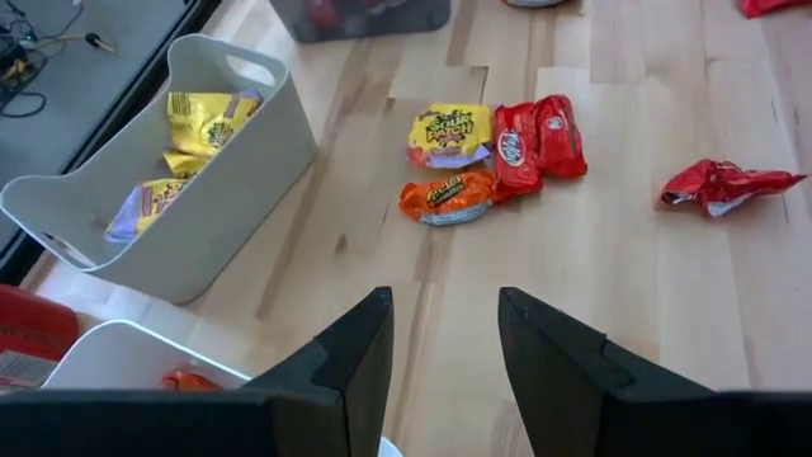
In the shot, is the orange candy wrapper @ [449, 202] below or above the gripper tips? above
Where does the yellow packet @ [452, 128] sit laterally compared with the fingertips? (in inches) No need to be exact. 1 inch right
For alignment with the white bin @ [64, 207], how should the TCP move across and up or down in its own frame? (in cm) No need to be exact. 28 centimetres left, 3 centimetres down
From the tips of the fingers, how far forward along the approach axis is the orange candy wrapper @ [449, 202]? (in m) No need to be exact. 0.19 metres
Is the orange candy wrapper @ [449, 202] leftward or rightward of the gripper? right
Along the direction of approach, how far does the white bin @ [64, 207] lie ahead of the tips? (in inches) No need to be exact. 8 inches
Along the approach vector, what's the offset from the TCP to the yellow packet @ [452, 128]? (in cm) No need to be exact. 24 centimetres
